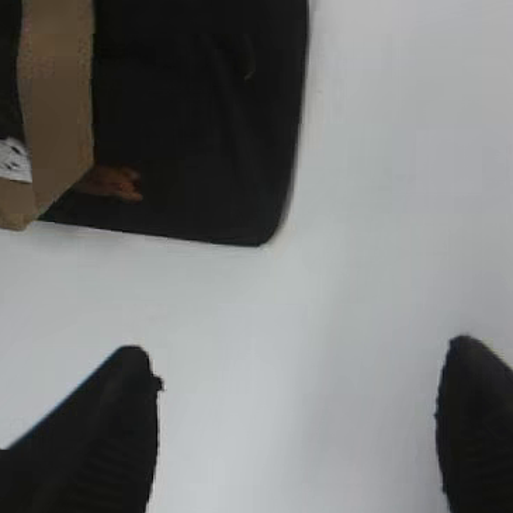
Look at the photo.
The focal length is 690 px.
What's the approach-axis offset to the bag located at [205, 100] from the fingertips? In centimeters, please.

18.0

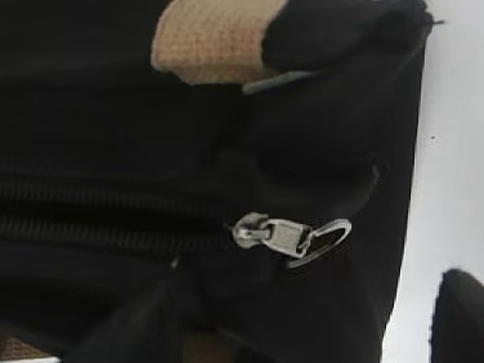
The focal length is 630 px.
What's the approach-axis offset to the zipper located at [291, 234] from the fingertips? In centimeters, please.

4.2

